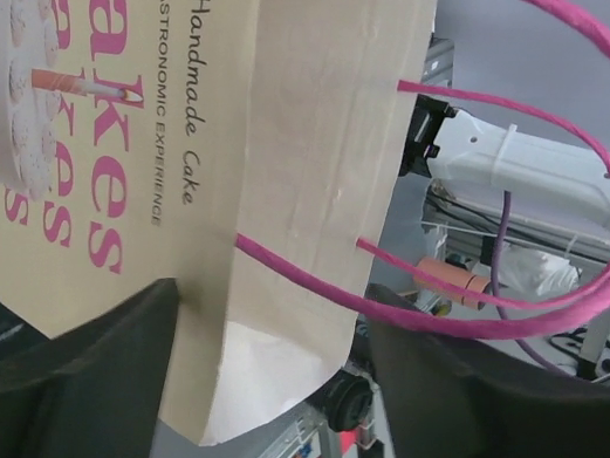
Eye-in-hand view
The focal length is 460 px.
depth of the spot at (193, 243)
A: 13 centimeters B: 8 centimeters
A
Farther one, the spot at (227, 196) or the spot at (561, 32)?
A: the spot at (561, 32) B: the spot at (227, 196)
A
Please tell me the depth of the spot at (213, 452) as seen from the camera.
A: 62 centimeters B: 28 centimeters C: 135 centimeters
A
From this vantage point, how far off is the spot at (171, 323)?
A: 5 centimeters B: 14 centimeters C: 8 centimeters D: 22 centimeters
B
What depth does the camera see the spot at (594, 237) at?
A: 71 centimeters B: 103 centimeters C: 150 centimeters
A
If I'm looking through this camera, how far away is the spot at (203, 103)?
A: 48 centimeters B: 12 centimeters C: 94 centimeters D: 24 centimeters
B
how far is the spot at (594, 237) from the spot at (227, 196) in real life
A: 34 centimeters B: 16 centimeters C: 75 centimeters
C
